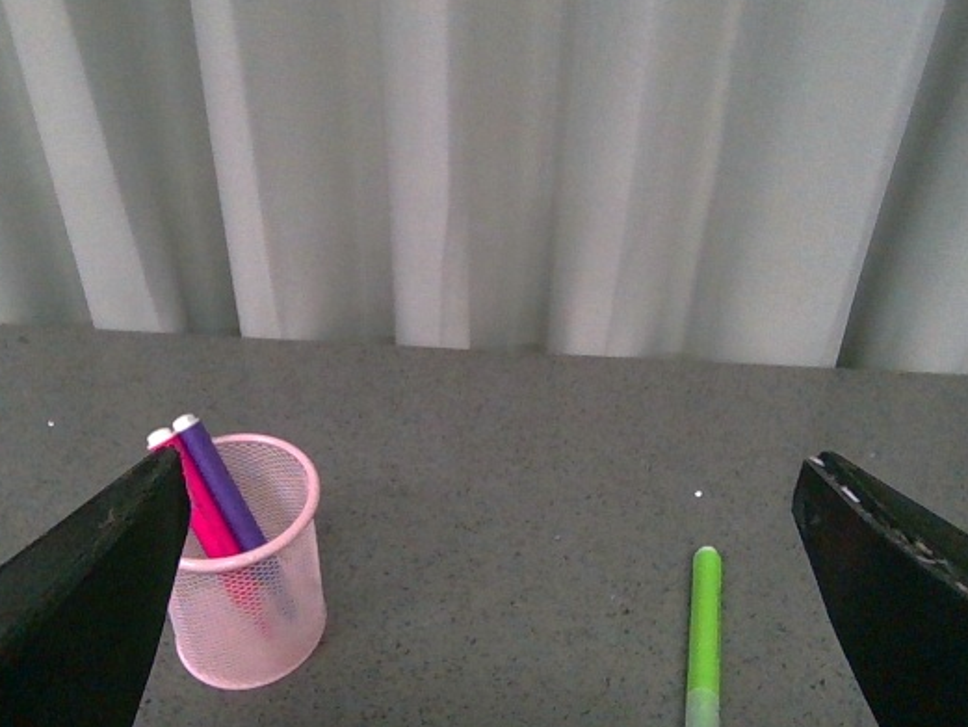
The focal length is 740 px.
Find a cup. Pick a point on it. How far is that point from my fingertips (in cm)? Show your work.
Where the fingertips would meet: pixel (476, 472), depth ≈ 10.0 cm
Cup: pixel (255, 597), depth ≈ 33.9 cm
Forward = object depth − fingertip depth = 33.9 − 10.0 = 23.9 cm
Right of the fingertips ≈ -8.3 cm
Down from the fingertips ≈ 11.1 cm
Straight-line distance = √(forward² + right² + down²) = √(23.9² + (-8.3)² + 11.1²) = 27.6 cm
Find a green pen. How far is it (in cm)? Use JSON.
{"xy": [701, 642], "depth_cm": 37.9}
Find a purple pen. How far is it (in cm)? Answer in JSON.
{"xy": [223, 482], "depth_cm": 36.7}
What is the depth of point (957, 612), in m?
0.072
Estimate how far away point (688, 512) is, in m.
0.474
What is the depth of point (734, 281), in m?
0.622
